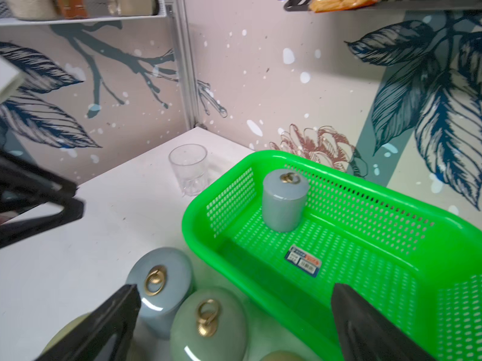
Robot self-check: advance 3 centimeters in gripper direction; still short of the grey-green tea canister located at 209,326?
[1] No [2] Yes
[2] Yes
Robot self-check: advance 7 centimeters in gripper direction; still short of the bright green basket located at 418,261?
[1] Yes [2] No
[1] Yes
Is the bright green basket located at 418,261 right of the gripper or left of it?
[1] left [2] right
[2] right
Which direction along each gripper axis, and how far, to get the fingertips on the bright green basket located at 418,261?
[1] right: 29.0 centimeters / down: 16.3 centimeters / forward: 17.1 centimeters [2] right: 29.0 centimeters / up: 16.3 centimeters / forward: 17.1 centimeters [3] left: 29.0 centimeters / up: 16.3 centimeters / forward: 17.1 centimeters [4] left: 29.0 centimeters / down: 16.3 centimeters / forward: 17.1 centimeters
[1] right: 29.0 centimeters / down: 16.3 centimeters / forward: 17.1 centimeters
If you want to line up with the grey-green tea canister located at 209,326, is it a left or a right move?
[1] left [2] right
[1] left
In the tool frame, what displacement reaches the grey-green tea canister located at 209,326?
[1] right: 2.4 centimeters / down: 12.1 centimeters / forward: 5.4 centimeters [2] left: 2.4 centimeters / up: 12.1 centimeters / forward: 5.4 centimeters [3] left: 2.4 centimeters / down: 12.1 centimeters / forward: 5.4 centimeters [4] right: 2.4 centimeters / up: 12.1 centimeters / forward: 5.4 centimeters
[3] left: 2.4 centimeters / down: 12.1 centimeters / forward: 5.4 centimeters
